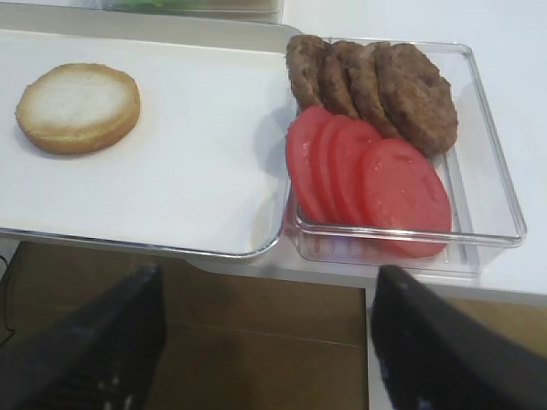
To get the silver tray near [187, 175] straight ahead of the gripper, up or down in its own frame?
Down.
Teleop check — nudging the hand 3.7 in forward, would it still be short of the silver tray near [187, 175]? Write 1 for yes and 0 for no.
1
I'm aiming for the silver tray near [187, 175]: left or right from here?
Left.
